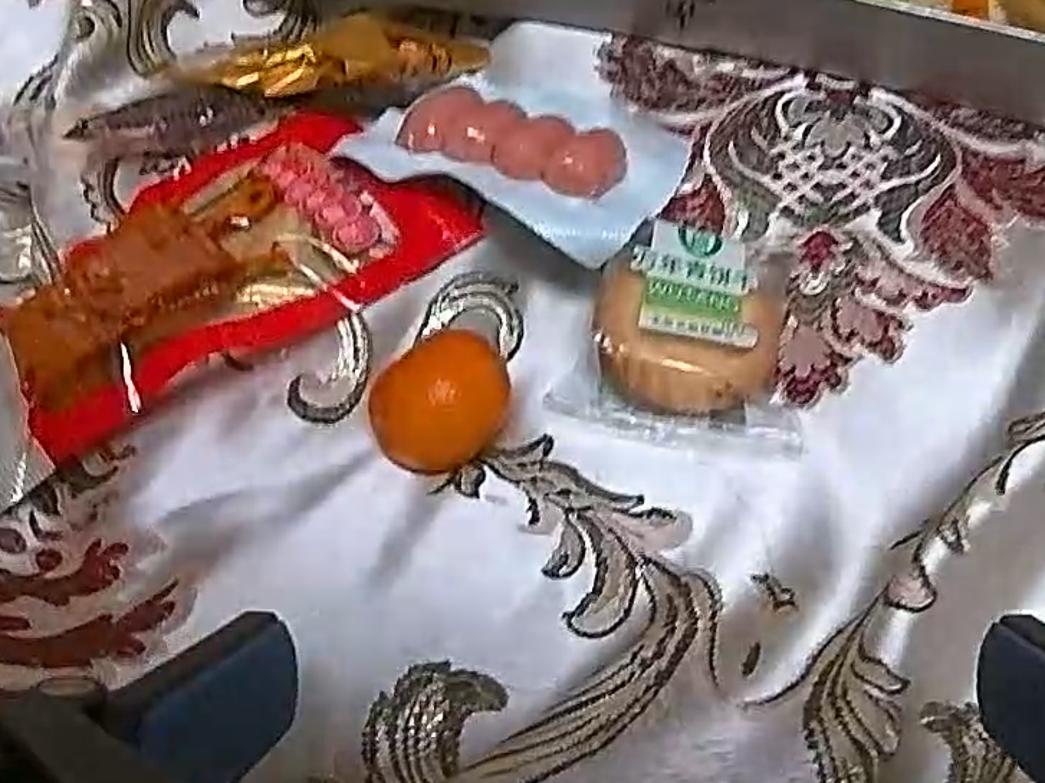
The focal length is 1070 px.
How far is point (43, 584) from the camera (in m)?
0.206
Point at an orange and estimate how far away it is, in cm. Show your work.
Location: (439, 408)
Edges: (387, 457), (495, 349)
Span in the image = sqrt((495 - 387)^2 + (457 - 349)^2) = 153 px
True span ≈ 3.8 cm
Distance from the camera = focal length * true span / span in the image = 1070 * 3.8 / 153 = 26.6 cm
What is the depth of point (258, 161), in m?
0.303
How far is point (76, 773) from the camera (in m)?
0.070
